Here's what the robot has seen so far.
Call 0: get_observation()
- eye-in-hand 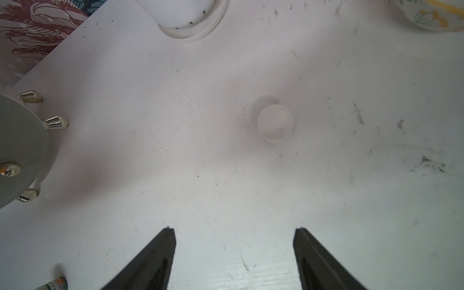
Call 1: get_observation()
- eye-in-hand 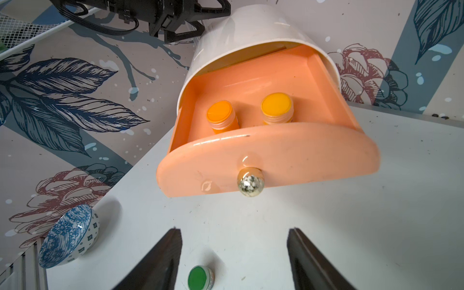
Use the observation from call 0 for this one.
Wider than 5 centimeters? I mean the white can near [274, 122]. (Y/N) N.
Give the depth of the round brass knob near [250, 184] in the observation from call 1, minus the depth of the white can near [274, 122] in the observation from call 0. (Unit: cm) -2.8
